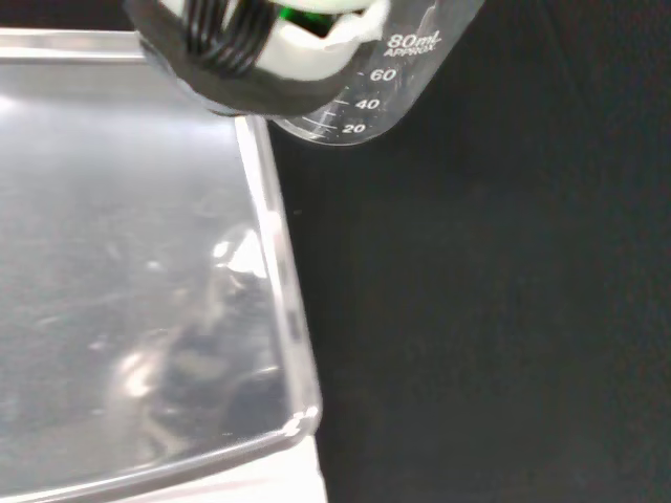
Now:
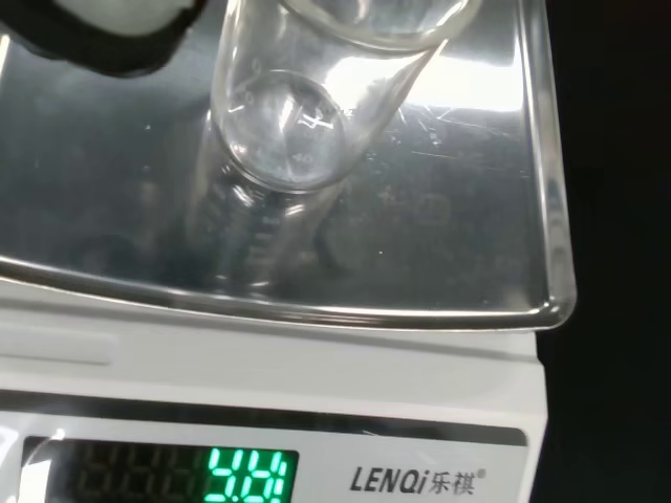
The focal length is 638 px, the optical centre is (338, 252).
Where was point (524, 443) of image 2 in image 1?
out of view
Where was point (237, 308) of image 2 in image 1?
out of view
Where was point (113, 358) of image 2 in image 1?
out of view
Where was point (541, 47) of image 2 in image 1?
[265, 145]
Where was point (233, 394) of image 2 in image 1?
out of view
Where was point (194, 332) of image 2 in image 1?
out of view
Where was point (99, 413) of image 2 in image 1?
out of view
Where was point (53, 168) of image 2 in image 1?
out of view
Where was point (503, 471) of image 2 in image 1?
out of view
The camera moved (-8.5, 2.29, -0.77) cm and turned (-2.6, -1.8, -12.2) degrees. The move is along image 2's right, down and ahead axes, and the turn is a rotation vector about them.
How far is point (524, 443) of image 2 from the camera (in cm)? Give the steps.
Same point in image 1: out of view, so can't triangulate
Depth by eye ≈ 21.4 cm
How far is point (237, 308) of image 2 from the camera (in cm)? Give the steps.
Same point in image 1: out of view, so can't triangulate
Depth by eye ≈ 18.1 cm
